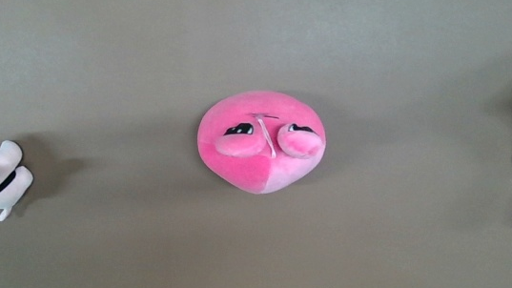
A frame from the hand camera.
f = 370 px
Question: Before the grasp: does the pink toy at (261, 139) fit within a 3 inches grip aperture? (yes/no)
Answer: No.

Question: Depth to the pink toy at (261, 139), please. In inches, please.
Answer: 17.1 inches.

